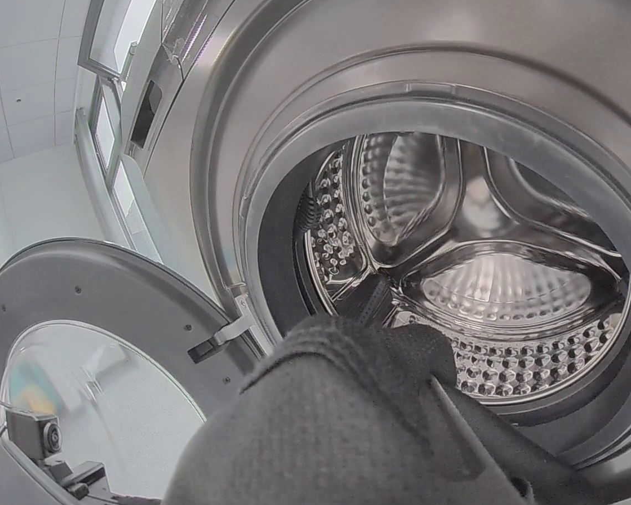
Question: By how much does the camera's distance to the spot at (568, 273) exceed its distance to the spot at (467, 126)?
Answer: It's 22.4 centimetres deeper.

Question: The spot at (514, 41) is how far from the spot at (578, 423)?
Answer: About 26.0 centimetres.

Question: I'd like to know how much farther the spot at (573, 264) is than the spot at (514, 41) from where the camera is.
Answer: 23.6 centimetres more distance.

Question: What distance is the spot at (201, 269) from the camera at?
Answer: Its depth is about 34.4 centimetres.

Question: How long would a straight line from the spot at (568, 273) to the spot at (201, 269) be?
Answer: ~50.1 centimetres

